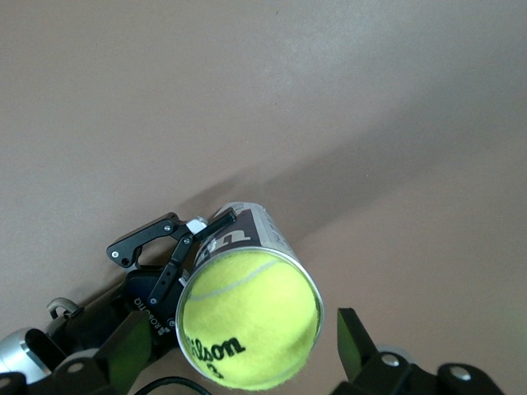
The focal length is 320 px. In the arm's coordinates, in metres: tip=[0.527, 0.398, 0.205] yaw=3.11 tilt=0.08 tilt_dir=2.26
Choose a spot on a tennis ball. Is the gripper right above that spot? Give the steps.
Tennis ball: pixel (249, 313)
Where the gripper would land: (244, 314)
Gap right in the picture ≈ 0.003 m
Gap up in the picture ≈ 0.007 m
Picture right, in the arm's axes = (cos(yaw), sin(yaw)) = (cos(3.11), sin(3.11)) = (-1.000, 0.032)
Picture up, in the arm's axes = (-sin(yaw), cos(yaw)) = (-0.032, -1.000)
Move = gap right × picture right + gap up × picture up = 0.003 × (-1.000, 0.032) + 0.007 × (-0.032, -1.000) = (-0.003, -0.007) m
New position = tip + move = (0.527, 0.398) + (-0.003, -0.007) = (0.524, 0.391) m
Distance to move = √((-0.003)² + (-0.007)²) = 0.008 m
Lined up (within 0.02 m)? 0.008 < 0.02, so yes
